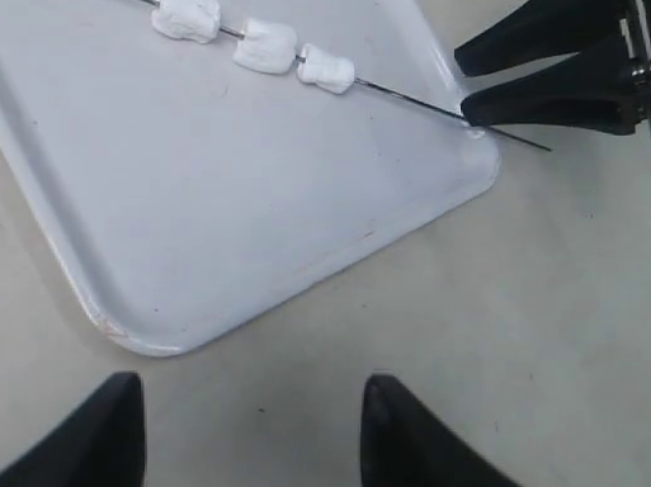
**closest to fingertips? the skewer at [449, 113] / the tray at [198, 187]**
tray

